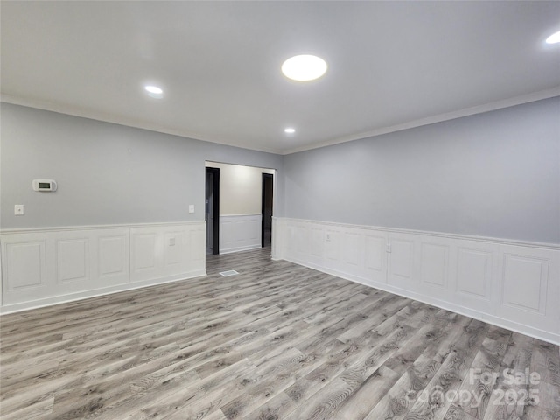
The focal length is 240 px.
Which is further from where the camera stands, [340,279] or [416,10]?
[340,279]

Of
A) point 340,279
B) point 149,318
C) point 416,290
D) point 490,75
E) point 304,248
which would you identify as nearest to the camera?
point 490,75

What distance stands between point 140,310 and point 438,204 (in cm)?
415

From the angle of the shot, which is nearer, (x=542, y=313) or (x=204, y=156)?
(x=542, y=313)

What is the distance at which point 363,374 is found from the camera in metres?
1.96

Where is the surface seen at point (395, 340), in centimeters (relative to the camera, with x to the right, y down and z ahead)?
(116, 132, 244)

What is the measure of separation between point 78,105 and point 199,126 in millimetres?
1496

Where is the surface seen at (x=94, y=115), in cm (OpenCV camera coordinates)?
(-256, -131, 332)

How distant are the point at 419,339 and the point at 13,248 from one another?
4.76m

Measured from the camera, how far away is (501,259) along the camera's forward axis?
279 centimetres

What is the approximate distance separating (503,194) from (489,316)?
1.43 m

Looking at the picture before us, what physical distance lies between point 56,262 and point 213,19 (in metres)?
3.53

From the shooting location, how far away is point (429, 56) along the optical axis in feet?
6.26

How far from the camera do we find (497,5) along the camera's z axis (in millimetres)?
1416

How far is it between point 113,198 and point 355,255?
3.98 metres

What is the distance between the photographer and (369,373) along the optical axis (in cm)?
198

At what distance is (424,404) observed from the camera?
1.68m

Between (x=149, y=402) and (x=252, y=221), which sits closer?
(x=149, y=402)

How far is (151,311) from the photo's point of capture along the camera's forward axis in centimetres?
299

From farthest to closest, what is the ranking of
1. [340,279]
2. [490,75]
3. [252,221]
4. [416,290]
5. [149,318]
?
[252,221]
[340,279]
[416,290]
[149,318]
[490,75]

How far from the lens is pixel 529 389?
1821 millimetres

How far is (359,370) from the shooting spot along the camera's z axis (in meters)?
2.01

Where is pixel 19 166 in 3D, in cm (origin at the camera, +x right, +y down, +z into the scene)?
(-316, -53, 293)
